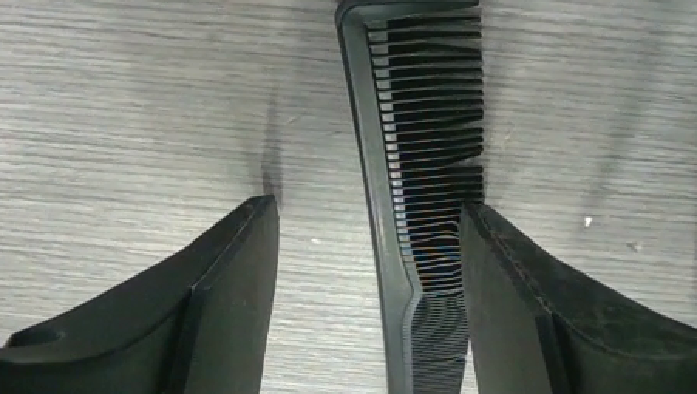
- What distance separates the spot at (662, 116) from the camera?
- About 125 mm
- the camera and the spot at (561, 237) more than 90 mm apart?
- Yes
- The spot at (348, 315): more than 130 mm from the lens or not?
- Yes
